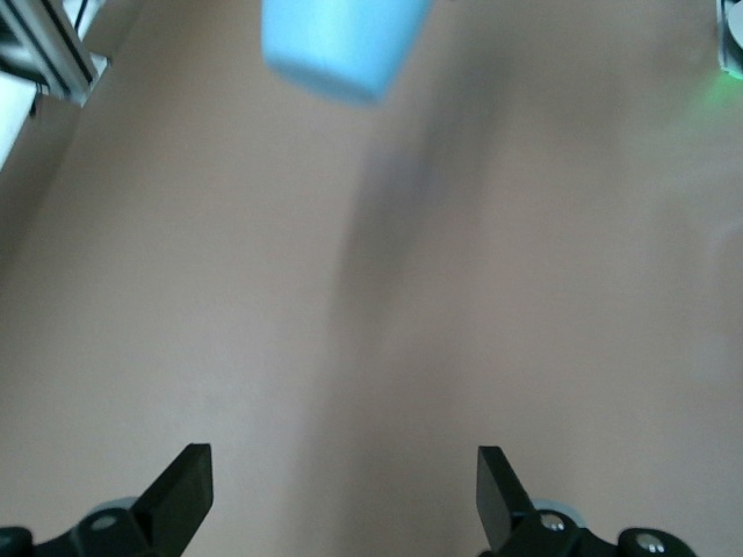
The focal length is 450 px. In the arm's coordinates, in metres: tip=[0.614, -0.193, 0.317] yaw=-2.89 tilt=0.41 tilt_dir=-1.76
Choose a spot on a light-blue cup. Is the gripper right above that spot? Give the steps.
Light-blue cup: at (344, 49)
Going straight down, the gripper lands at: (311, 428)
Gap right in the picture ≈ -0.002 m
Gap up in the picture ≈ 0.173 m
Picture right, in the arm's axes = (cos(yaw), sin(yaw)) = (cos(-2.89), sin(-2.89)) = (-0.969, -0.249)
Picture up, in the arm's axes = (-sin(yaw), cos(yaw)) = (0.249, -0.969)
Move = gap right * picture right + gap up * picture up = -0.002 * (-0.969, -0.249) + 0.173 * (0.249, -0.969) = (0.045, -0.167) m
Target = tip + move = (0.614, -0.193) + (0.045, -0.167) = (0.659, -0.360) m
Distance to move = sqrt(0.045^2 + (-0.167)^2) = 0.173 m
Lined up (within 0.02 m)? 0.173 >= 0.02, so no
